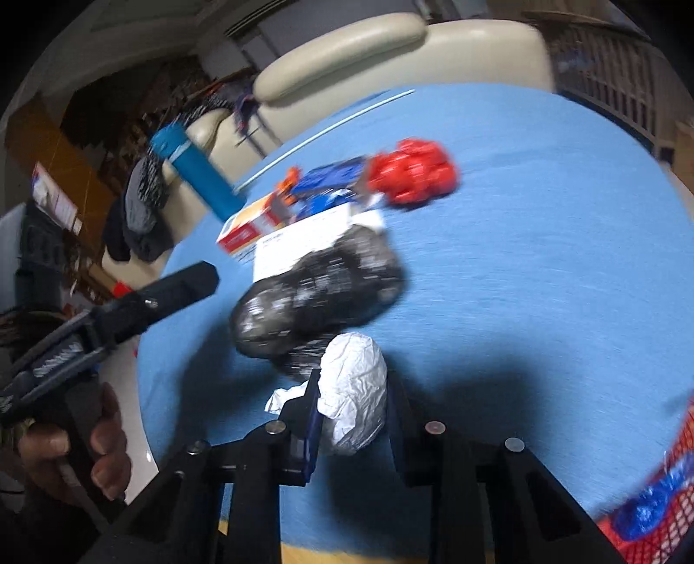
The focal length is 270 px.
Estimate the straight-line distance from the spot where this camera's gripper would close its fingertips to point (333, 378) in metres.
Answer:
0.031

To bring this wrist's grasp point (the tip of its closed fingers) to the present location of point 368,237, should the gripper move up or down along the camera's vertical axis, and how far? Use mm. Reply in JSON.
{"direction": "up", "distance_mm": 75}

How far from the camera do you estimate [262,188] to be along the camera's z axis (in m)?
0.444

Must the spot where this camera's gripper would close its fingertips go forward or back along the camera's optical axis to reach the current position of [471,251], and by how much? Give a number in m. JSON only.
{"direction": "forward", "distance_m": 0.032}

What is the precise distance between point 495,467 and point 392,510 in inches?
2.64

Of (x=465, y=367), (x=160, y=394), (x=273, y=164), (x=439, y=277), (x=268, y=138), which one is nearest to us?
(x=465, y=367)

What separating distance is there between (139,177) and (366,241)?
105.7 centimetres

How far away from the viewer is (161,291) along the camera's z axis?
0.084 metres

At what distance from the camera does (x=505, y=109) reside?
0.263m

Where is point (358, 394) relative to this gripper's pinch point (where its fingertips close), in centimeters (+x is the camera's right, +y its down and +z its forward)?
(0.2, -0.2, -3.1)

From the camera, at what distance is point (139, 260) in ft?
3.946

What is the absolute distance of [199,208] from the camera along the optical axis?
0.893m

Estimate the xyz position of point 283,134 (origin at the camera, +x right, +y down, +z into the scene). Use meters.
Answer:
(-0.202, -0.510, 0.662)

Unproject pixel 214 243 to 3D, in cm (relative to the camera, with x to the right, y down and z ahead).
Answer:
(-22.7, -10.4, 39.6)

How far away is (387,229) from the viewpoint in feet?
0.693

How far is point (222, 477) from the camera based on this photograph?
2.41 inches

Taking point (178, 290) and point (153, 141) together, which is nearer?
point (178, 290)

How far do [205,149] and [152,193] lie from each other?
10.67 inches

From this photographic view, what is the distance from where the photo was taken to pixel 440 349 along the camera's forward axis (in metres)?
0.137

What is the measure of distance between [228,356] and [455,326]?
18.5 cm

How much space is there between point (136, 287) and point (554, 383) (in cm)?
210.0

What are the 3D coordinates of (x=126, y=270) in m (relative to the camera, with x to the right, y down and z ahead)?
(-1.479, -0.226, 1.290)

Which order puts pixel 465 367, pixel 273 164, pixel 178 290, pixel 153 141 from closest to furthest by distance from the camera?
pixel 178 290
pixel 465 367
pixel 153 141
pixel 273 164

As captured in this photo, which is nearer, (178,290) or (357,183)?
(178,290)

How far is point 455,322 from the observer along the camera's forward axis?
141 mm

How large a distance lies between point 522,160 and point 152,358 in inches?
19.64

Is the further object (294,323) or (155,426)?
(155,426)
